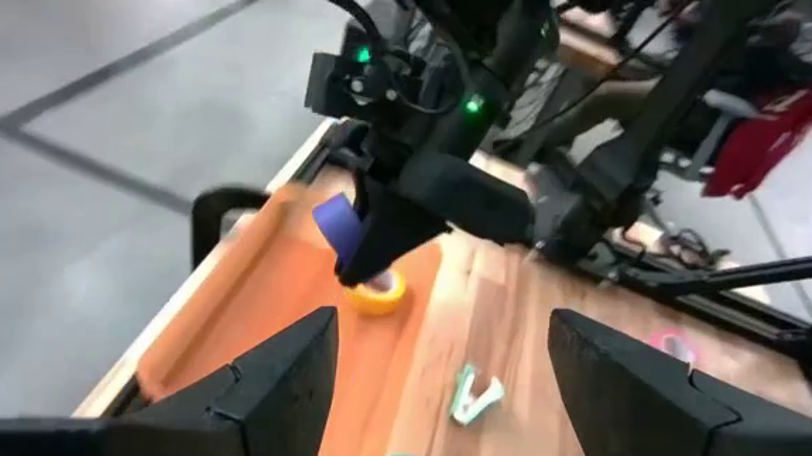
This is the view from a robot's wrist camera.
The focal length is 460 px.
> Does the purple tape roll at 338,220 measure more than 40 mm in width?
no
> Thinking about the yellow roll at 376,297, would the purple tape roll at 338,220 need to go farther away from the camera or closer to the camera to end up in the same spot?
farther
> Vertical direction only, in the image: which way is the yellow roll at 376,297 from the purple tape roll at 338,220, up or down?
down
